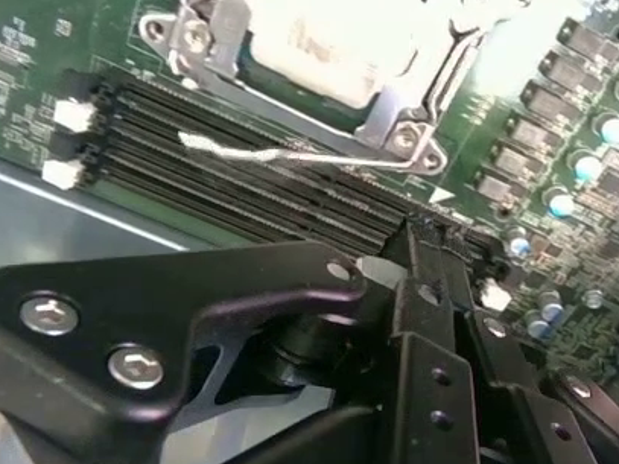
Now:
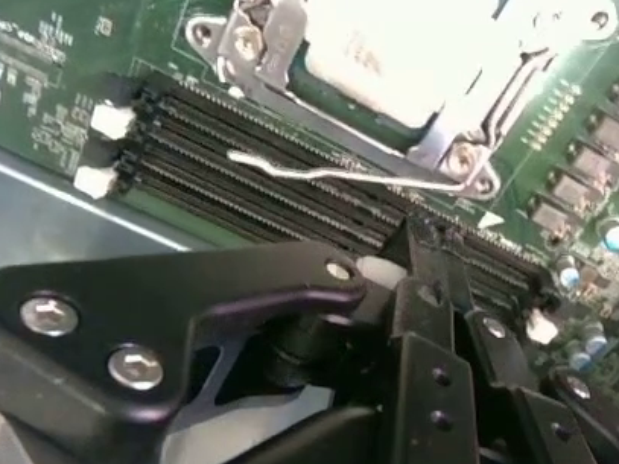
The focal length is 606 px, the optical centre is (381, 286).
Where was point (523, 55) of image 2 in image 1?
[456, 34]
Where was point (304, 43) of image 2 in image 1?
[249, 33]
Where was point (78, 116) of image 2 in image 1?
[45, 114]
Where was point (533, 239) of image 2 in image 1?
[482, 211]
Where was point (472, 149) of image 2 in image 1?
[415, 127]
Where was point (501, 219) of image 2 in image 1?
[451, 194]
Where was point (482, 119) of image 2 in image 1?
[423, 97]
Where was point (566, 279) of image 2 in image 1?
[516, 248]
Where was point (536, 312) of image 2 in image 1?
[490, 282]
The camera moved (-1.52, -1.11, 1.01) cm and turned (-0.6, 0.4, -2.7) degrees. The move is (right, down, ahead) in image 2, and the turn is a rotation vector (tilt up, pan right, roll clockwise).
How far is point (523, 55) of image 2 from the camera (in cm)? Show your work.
Match in image 1: (456, 34)
Lens distortion: small
Corrected for the turn = (456, 34) rotated by (0.6, -0.4, 2.7) degrees = (464, 30)
Shift in x = 464 − 523 = -59 px
Pixels from centre = 464 − 381 = 83 px
Depth = (focal length × move right − pixels from centre × move ahead) ÷ shift = (606 × (-1.52) − 83 × 1.01) ÷ (-59) = (-921.12 − 83.83) ÷ (-59) = -1004.95 ÷ (-59) = 17.0 cm
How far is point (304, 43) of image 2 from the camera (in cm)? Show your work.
Match in image 1: (249, 33)
Lens distortion: small
Corrected for the turn = (249, 33) rotated by (0.6, -0.4, 2.7) degrees = (256, 19)
Shift in x = 256 − 304 = -48 px
Pixels from centre = 256 − 381 = -125 px
Depth = (focal length × move right − pixels from centre × move ahead) ÷ shift = (606 × (-1.52) − (-125) × 1.01) ÷ (-48) = (-921.12 − (-126.25)) ÷ (-48) = -794.87 ÷ (-48) = 16.6 cm
